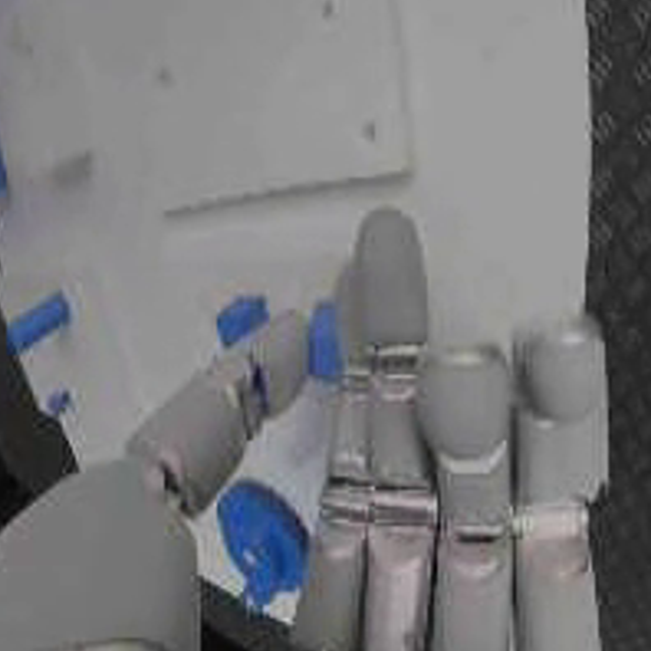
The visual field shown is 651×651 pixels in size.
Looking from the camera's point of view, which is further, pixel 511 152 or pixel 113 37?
pixel 113 37

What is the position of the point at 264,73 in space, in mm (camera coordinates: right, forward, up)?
(-18, 132, 64)

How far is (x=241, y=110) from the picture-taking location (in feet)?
0.461

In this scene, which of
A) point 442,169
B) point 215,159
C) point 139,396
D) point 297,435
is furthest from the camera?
point 139,396

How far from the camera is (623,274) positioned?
0.376 feet

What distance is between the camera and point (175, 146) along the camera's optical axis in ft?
0.521

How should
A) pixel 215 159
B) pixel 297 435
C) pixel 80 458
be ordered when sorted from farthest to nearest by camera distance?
pixel 80 458 → pixel 297 435 → pixel 215 159

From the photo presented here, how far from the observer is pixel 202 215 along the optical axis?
0.172 metres

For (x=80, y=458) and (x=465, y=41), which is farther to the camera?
(x=80, y=458)

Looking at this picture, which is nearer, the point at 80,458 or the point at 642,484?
the point at 642,484

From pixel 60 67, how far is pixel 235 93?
0.101m

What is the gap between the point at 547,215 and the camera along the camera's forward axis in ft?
0.386

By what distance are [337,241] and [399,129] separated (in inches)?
1.53

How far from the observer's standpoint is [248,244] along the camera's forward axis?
167mm

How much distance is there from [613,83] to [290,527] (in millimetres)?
189

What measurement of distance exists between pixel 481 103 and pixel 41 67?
18.2 centimetres

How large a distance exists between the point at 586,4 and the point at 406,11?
48 millimetres

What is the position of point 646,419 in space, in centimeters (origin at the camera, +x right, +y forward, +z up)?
(10.4, 12.2, -2.0)

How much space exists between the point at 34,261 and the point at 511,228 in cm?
27.4

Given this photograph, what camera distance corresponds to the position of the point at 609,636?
15.2cm

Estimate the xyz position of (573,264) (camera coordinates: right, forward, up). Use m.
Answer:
(0.071, 0.118, 0.016)

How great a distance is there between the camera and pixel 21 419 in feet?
1.313

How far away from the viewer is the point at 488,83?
0.371 feet
